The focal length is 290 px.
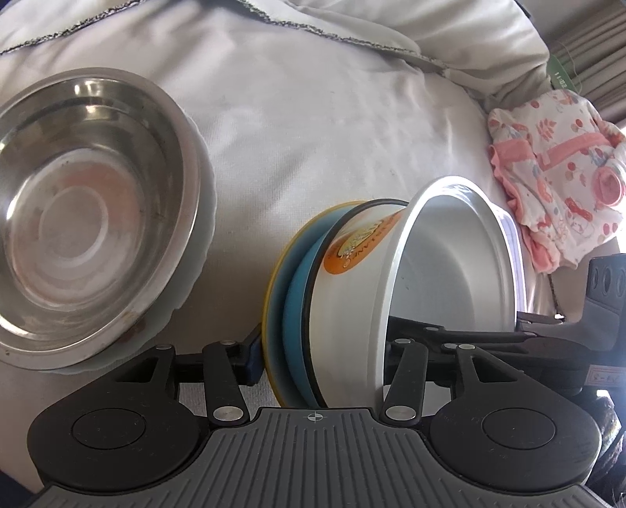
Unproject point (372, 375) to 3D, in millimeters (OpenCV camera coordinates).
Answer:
(17, 35, 81)

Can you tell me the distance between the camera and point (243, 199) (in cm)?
20.6

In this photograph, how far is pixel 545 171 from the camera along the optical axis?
18.62 inches

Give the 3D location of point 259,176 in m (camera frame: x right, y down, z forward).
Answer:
(-0.042, -0.063, 0.216)

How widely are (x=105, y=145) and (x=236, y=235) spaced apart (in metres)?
0.116

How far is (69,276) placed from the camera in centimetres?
13.2

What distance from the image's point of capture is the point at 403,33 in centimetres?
40.5

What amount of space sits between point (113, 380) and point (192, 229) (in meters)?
0.079

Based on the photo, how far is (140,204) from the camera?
0.162 metres

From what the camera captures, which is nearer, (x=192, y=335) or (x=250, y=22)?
(x=192, y=335)

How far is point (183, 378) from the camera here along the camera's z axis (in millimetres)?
85

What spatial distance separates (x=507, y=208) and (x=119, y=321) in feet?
1.820

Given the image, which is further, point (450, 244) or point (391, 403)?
point (450, 244)

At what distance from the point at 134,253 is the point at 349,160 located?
202mm

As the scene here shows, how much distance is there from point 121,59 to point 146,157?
0.145 metres

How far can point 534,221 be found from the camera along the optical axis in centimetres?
42.7

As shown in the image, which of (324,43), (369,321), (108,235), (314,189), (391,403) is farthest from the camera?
(324,43)

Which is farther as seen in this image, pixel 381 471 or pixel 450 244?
pixel 450 244

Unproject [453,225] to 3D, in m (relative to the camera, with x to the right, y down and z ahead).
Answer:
(0.076, -0.018, 0.147)

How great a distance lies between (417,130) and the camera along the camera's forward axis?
1.110 ft

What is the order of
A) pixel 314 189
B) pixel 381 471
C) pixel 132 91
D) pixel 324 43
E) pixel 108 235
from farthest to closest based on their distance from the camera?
pixel 324 43
pixel 314 189
pixel 108 235
pixel 132 91
pixel 381 471

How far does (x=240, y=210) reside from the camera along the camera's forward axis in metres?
0.202

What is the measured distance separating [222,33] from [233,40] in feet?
0.053
